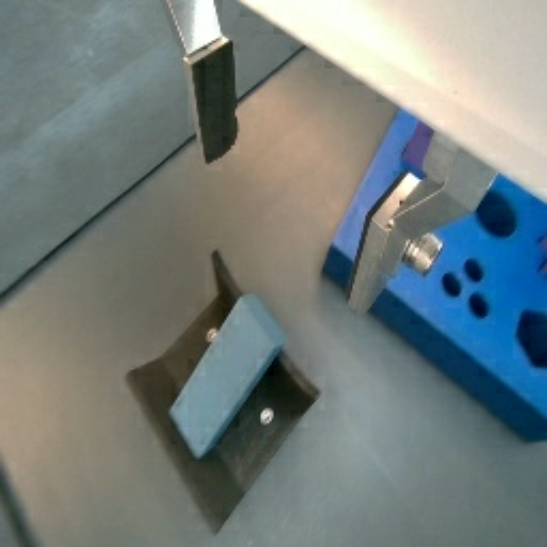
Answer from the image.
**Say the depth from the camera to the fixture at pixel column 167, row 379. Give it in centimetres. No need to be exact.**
30

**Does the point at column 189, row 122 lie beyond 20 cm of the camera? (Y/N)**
Y

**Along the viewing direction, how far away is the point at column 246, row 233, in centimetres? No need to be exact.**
37

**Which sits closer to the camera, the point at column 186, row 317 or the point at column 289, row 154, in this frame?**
point at column 186, row 317

